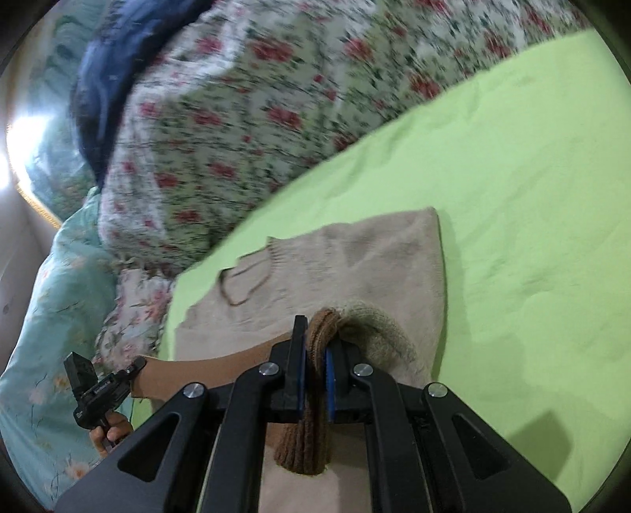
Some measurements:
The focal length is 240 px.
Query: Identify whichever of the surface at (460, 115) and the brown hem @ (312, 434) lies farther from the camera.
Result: I think the surface at (460, 115).
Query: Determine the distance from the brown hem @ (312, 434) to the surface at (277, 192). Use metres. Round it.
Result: The distance is about 0.37 m.
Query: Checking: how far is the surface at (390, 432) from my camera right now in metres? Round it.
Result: About 0.05 m.
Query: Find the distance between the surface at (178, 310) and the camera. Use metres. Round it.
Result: Roughly 0.53 m.
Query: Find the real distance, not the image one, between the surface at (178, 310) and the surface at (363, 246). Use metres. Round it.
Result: Around 0.51 m.
